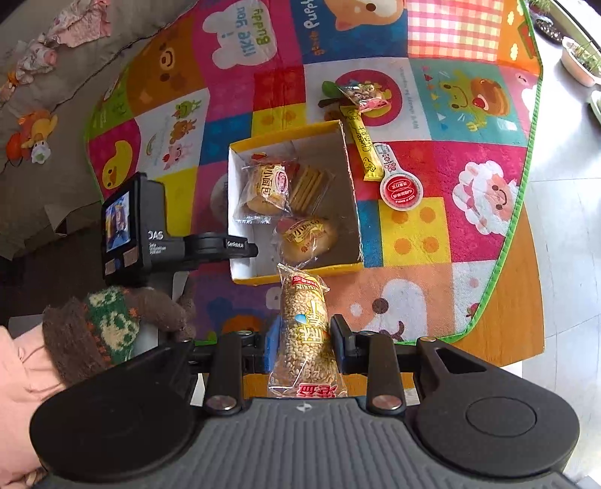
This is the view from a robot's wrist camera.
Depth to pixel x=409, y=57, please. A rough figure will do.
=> 16 in
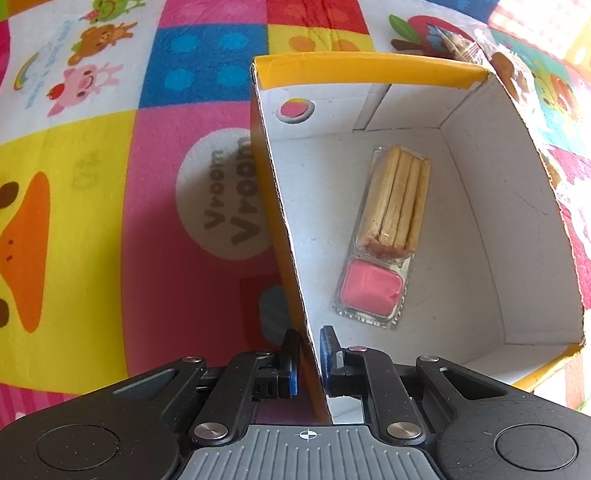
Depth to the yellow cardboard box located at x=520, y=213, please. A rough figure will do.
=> 7 in
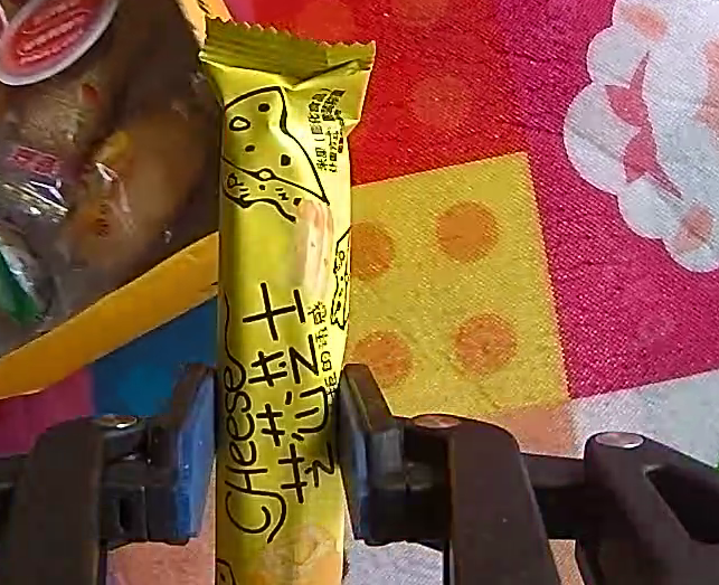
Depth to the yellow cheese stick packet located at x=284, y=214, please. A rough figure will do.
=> 5 in
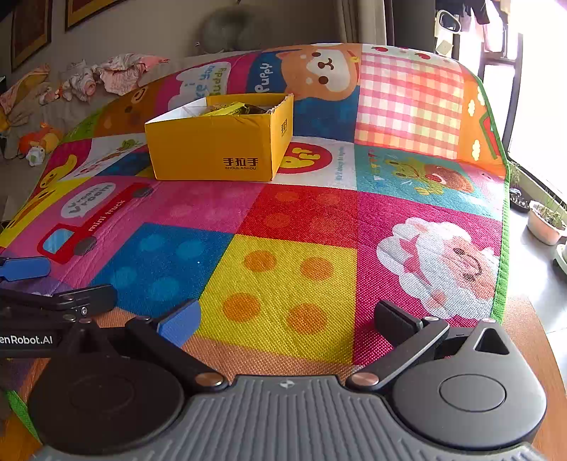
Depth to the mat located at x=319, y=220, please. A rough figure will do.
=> 9 in
